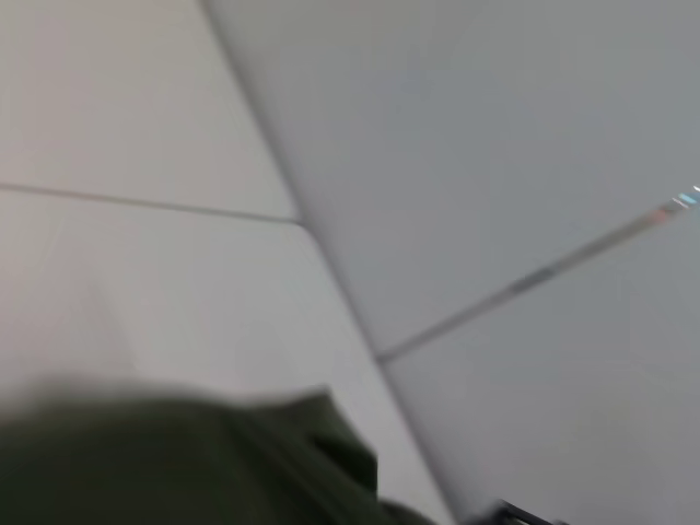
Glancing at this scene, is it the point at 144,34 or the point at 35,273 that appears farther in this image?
the point at 144,34

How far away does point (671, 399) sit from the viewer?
1.800 feet

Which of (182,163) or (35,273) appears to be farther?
(182,163)

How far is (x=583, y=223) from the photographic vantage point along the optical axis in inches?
22.59

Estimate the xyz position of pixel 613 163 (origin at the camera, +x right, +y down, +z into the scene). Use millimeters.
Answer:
(226, -86, 563)

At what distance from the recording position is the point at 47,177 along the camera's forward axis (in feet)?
1.397

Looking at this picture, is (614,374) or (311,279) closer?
(614,374)

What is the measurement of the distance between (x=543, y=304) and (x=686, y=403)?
135mm

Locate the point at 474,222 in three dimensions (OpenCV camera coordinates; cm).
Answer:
(12.1, -4.1, 61.4)

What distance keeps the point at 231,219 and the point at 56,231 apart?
0.672ft

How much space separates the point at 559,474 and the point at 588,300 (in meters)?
0.155

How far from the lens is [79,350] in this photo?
374 mm

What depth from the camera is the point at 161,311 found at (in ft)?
1.478

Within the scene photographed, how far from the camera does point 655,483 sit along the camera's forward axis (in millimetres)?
556

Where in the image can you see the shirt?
(174,458)

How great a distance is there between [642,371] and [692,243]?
112mm

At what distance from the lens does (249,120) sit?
71.8 cm

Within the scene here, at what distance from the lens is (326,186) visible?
2.227 ft
